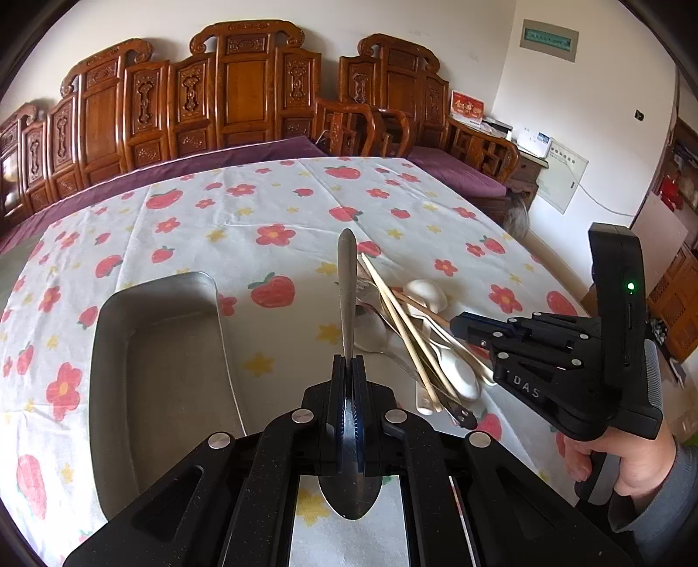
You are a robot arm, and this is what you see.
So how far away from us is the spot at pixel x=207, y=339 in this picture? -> approx. 0.227 meters
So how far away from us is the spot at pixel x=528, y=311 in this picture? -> approx. 0.321 meters
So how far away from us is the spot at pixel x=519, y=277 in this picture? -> approx. 0.374 meters
